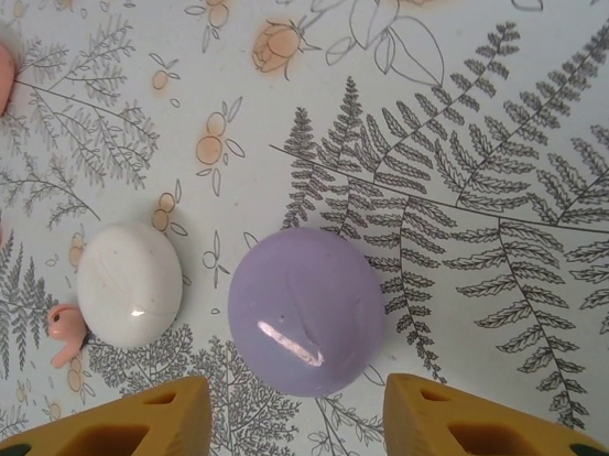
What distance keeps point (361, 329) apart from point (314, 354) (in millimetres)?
15

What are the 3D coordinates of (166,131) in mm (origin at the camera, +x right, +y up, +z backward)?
(-57, 40, -178)

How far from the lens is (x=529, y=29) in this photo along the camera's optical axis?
0.112 m

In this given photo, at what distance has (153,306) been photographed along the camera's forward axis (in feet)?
0.504

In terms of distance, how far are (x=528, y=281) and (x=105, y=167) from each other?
0.581ft

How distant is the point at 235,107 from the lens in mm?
160

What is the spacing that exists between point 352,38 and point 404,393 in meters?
0.107

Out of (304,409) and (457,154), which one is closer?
(457,154)

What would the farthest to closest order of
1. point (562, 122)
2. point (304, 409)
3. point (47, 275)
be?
point (47, 275), point (304, 409), point (562, 122)

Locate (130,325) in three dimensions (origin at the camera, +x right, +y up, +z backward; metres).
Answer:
(-0.064, -0.036, -0.156)

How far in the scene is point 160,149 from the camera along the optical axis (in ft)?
0.590

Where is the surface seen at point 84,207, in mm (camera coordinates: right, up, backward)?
(-106, 10, -205)

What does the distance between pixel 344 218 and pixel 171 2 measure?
0.121 m

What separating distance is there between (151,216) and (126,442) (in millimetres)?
122

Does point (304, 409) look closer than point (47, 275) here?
Yes

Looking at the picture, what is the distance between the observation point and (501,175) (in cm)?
11.4

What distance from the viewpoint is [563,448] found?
0.204ft

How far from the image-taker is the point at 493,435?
7.1 centimetres

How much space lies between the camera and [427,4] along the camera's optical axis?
12.6 centimetres

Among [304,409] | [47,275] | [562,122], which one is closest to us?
[562,122]

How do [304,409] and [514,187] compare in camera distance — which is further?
[304,409]

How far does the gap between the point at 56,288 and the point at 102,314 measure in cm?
7.2

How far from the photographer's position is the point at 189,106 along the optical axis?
0.172 metres
